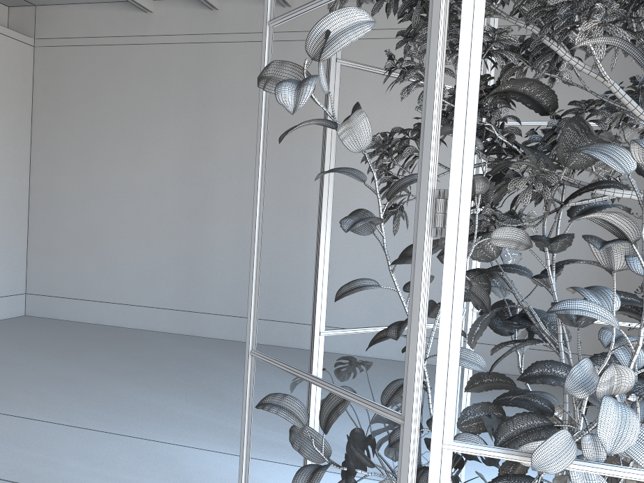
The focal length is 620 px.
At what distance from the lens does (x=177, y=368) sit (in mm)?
6331

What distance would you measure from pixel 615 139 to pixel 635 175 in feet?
13.9

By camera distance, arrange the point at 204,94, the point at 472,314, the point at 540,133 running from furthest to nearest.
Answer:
the point at 204,94
the point at 540,133
the point at 472,314

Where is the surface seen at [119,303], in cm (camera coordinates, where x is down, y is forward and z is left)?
(84, 829, 273)

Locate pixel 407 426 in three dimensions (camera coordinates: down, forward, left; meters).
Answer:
(0.43, 1.44, -0.20)

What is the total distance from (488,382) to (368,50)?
5.45 meters

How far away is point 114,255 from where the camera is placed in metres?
8.30

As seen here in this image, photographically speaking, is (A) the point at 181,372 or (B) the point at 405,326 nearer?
(B) the point at 405,326

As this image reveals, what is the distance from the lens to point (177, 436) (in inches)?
174

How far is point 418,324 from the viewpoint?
4.66 feet

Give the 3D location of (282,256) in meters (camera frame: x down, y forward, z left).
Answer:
(0.19, 7.67, 0.49)

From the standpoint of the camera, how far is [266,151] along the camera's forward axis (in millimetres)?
2046

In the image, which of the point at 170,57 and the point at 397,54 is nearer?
the point at 397,54

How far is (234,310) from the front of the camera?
7856 millimetres

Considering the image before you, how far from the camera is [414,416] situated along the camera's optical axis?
1432 millimetres

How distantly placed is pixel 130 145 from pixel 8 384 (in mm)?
3792

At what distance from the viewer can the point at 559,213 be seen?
229cm

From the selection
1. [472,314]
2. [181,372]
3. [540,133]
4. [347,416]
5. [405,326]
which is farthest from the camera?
[540,133]

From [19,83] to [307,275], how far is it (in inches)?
187

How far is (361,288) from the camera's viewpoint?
1.63 meters

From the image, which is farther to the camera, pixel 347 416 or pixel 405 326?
pixel 347 416

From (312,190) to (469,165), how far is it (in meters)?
6.21

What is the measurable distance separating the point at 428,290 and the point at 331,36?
619 millimetres
